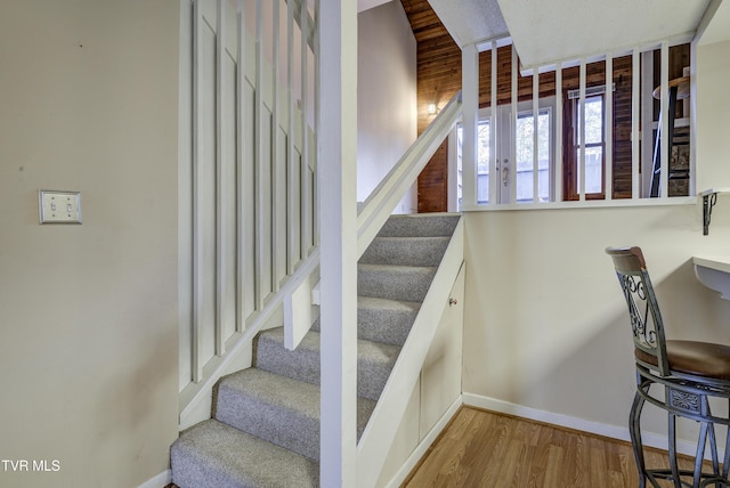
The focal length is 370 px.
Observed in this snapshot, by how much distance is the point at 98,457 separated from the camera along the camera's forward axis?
1.41m

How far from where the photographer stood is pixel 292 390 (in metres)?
1.70

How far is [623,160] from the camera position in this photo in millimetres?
4066

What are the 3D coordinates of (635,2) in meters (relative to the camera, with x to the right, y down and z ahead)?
(1.18, -1.05, 1.61)

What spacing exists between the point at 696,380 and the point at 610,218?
1.02 m

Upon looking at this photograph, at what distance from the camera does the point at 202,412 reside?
1795 mm

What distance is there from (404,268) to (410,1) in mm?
4341

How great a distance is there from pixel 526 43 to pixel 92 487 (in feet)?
9.24

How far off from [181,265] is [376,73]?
3427mm

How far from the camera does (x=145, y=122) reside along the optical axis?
1533 millimetres

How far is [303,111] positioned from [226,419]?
5.96ft

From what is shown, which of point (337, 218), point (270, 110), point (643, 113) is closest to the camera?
point (337, 218)

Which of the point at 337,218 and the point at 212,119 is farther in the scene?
the point at 212,119

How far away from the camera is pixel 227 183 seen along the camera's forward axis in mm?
1998

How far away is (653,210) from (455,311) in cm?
112

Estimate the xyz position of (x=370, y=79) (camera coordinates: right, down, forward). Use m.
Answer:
(0.06, -1.85, 4.15)

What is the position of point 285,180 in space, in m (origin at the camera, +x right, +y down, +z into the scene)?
(-0.50, -0.40, 2.33)

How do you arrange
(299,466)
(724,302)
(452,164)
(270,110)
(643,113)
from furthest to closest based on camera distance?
(452,164)
(643,113)
(270,110)
(724,302)
(299,466)

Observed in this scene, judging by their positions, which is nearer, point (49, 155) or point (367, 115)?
point (49, 155)

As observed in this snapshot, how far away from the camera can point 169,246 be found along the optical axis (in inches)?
64.2

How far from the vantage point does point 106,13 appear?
1411 mm

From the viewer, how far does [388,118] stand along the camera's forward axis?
15.0 feet
